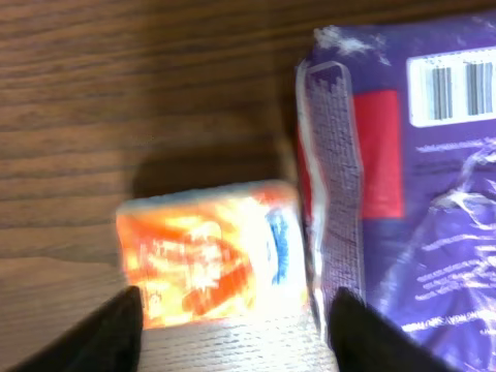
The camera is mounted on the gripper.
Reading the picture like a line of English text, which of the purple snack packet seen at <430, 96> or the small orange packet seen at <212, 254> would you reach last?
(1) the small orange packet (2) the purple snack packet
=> (2)
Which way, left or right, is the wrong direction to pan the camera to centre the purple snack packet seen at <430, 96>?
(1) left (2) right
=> (1)
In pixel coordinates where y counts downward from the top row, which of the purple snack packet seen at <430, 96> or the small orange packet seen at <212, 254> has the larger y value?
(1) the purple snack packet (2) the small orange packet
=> (2)
